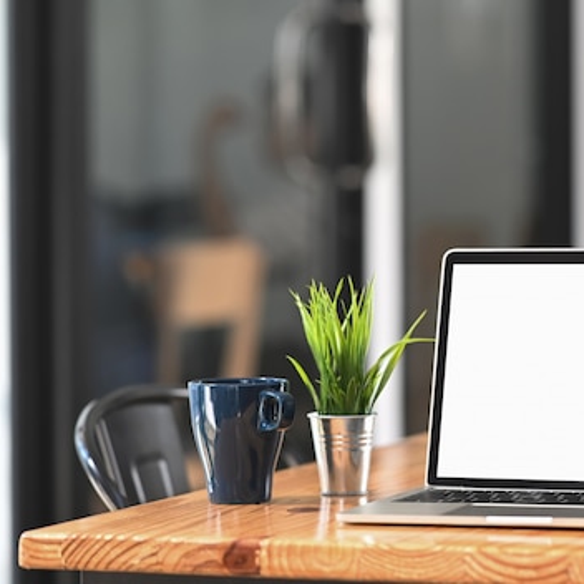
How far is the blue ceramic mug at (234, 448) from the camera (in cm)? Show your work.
Edge pixels: (241, 378), (241, 505)
Actual size ≈ 10.8 cm
Apparent size = 505 − 378 = 127 px
Focal length ≈ 2600 px
Depth = focal length × actual size / apparent size = 2600 × 10.8 / 127 = 221.1 cm
